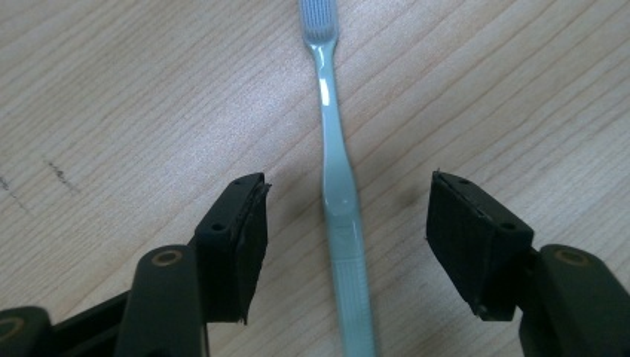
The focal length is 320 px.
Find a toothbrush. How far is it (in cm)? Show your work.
Location: (348, 302)
Opposite edges: (323, 179), (353, 176)
Span in pixels = sqrt((353 - 323)**2 + (179 - 176)**2) = 30 px
Real span ~ 1.1 cm
Depth = focal length * real span / span in pixels = 320 * 1.1 / 30 = 11.7 cm
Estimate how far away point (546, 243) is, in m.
0.12
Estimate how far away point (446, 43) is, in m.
0.11
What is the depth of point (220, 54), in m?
0.12
